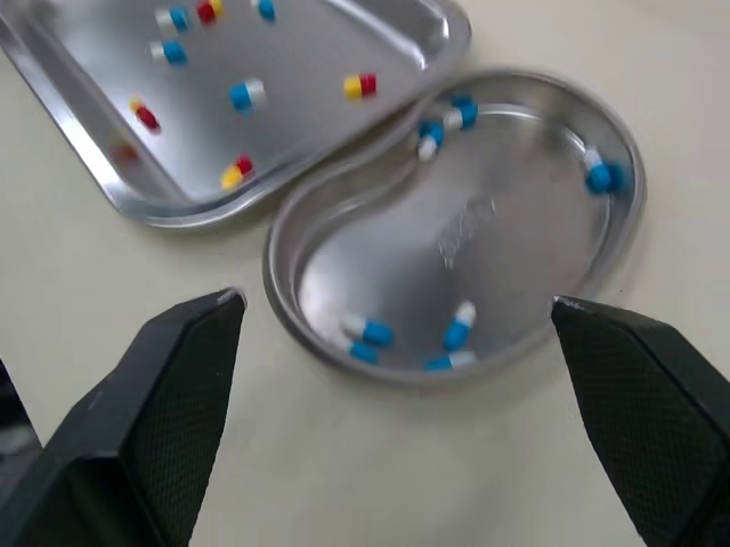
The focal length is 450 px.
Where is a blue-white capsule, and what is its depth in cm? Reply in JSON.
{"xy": [460, 359], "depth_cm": 16.8}
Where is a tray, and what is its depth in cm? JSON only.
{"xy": [391, 238], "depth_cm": 20.9}
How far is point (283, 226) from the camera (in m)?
0.187
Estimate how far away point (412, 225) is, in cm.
21.2
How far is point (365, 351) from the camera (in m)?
0.172
